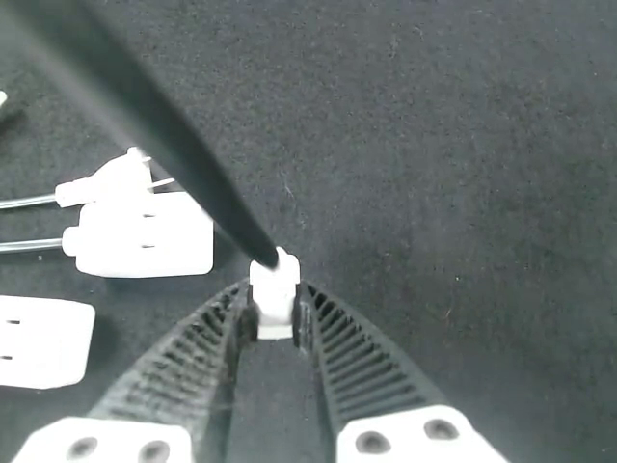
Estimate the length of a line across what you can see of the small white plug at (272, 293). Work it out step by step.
Real size: about 1.2 cm
Edges: (253, 293), (296, 293)
Size in the image = 296 - 253 = 43 px
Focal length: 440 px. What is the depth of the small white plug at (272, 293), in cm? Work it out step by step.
Depth = focal length * real size / size in the image = 440 * 1.2 / 43 = 12.3 cm
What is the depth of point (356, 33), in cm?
21.3
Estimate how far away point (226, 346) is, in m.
0.098
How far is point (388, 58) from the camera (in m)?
0.210
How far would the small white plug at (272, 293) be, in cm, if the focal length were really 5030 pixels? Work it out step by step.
Depth = focal length * real size / size in the image = 5030 * 1.2 / 43 = 140.4 cm
